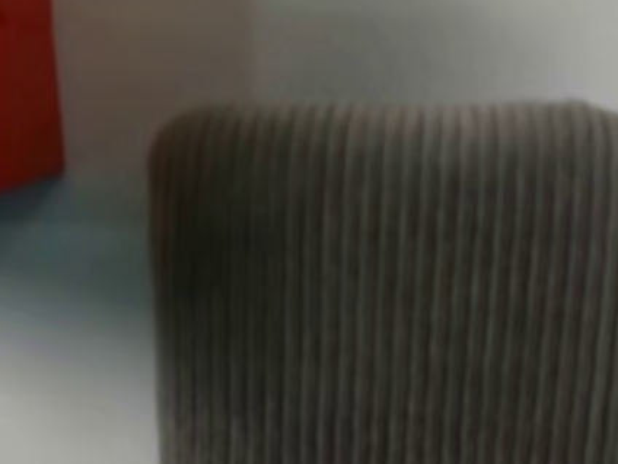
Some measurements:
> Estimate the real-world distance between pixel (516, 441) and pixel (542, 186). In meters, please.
0.025 m
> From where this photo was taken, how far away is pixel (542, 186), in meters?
0.080 m
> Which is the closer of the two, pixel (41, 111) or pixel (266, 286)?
pixel (266, 286)
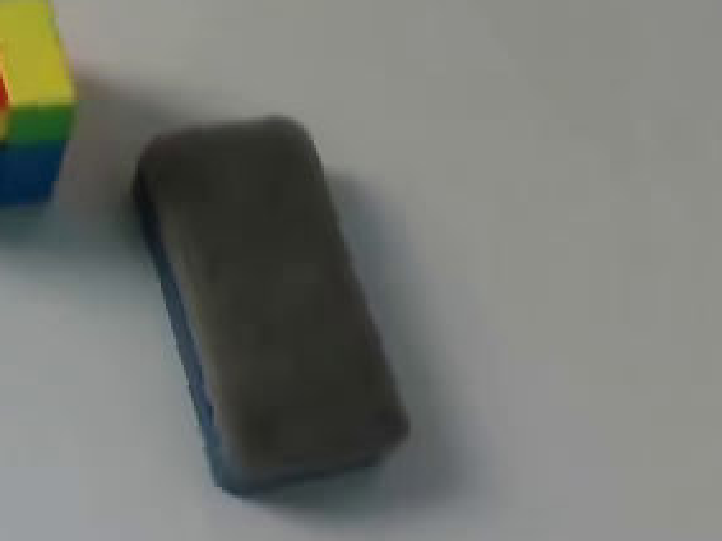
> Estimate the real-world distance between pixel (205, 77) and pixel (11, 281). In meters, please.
0.099 m
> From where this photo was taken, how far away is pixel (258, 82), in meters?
0.514 m
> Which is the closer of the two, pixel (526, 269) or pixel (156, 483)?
pixel (156, 483)
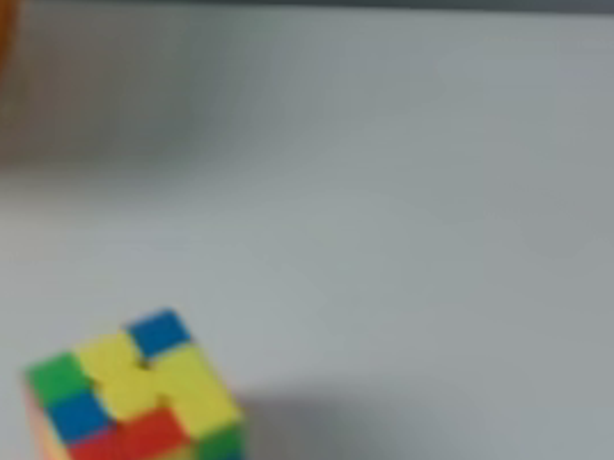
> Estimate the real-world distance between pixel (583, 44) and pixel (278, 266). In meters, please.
0.199 m
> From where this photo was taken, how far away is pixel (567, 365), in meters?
0.535 m
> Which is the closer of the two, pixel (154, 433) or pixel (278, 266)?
pixel (154, 433)
